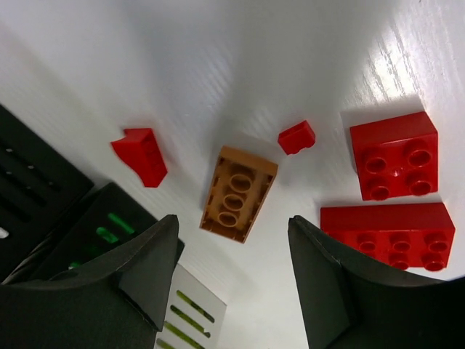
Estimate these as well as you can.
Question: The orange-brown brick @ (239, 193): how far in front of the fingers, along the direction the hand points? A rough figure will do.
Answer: 2 centimetres

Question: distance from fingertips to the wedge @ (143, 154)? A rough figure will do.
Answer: 6 centimetres

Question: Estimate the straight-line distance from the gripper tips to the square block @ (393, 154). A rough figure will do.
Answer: 8 centimetres

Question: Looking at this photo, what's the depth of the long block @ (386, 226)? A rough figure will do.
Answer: 15 centimetres

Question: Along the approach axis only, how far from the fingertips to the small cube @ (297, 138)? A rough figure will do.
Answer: 2 centimetres

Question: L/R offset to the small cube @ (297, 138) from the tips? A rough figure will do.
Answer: 3 centimetres to the right

